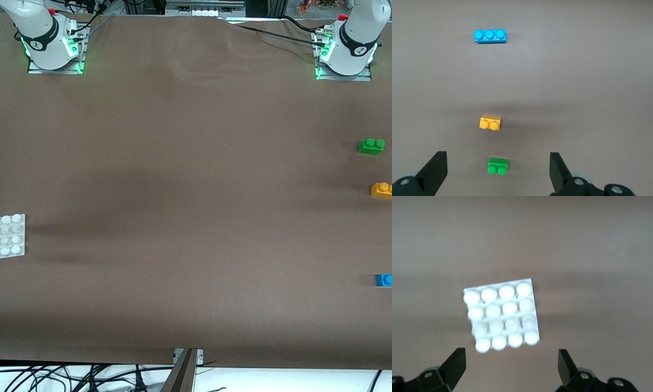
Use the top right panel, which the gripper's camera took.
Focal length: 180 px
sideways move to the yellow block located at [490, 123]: left 53 mm
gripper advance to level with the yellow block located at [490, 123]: 379 mm
